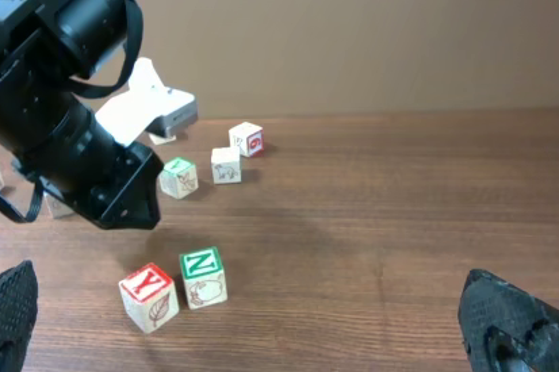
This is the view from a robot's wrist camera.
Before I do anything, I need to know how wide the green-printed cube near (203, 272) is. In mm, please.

29 mm wide.

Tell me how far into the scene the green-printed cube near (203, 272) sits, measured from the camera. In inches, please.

Roughly 12.7 in.

